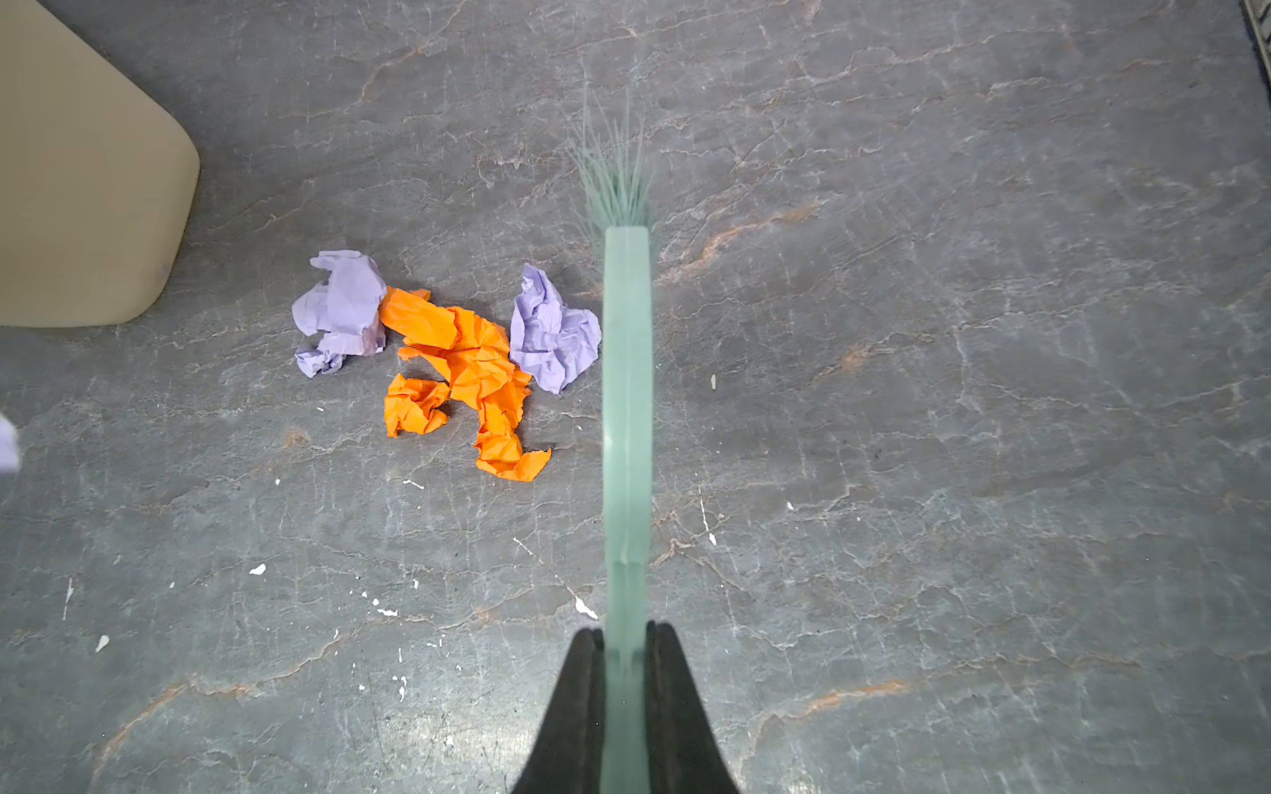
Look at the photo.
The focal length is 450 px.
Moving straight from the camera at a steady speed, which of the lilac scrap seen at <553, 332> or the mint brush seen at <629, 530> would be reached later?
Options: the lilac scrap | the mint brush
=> the lilac scrap
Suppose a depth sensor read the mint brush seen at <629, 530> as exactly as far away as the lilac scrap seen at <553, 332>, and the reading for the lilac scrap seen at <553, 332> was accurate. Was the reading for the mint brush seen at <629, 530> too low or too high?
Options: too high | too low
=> too high
